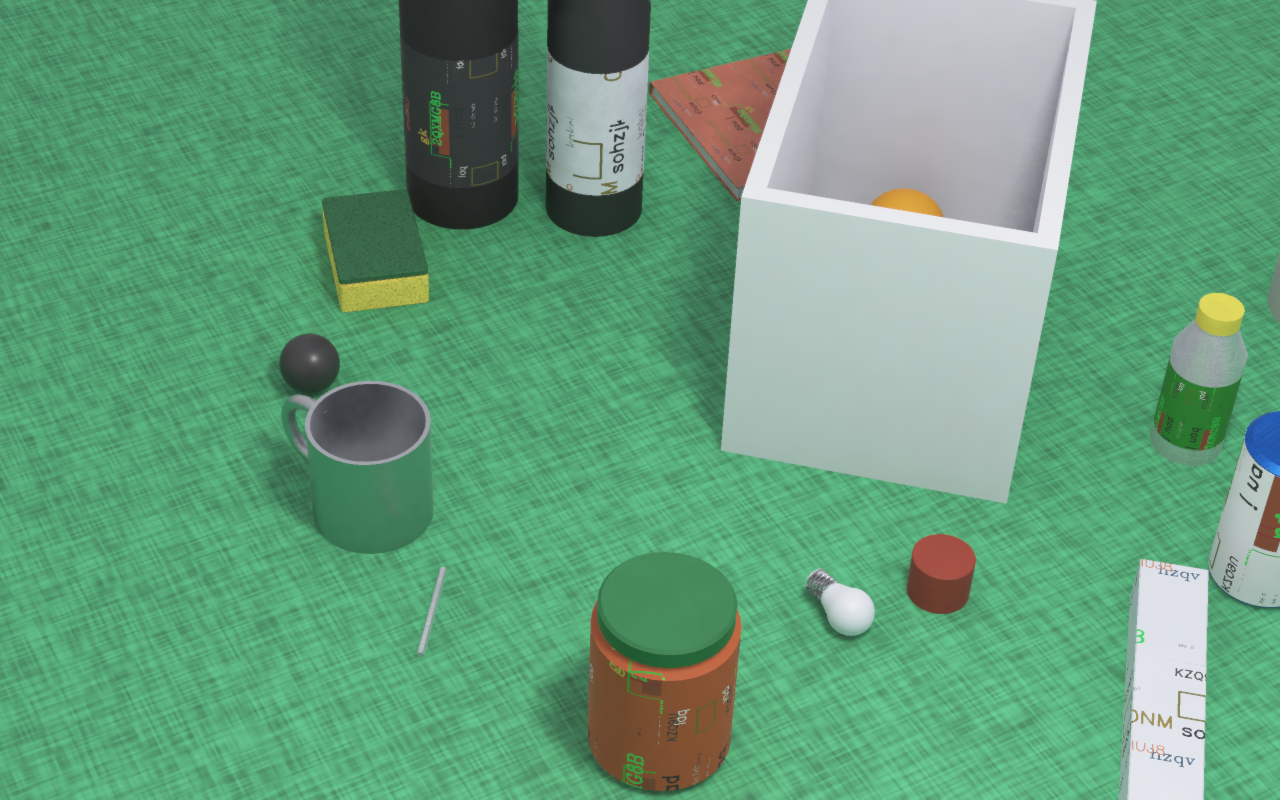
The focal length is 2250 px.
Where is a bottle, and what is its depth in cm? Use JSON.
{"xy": [1201, 383], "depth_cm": 152.6}
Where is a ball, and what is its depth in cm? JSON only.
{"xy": [309, 363], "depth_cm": 157.0}
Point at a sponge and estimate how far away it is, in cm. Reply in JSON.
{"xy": [375, 250], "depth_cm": 167.0}
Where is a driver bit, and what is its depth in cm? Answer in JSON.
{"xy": [431, 612], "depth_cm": 144.1}
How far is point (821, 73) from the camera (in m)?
1.652
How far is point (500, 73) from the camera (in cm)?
166.7
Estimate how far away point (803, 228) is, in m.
1.429
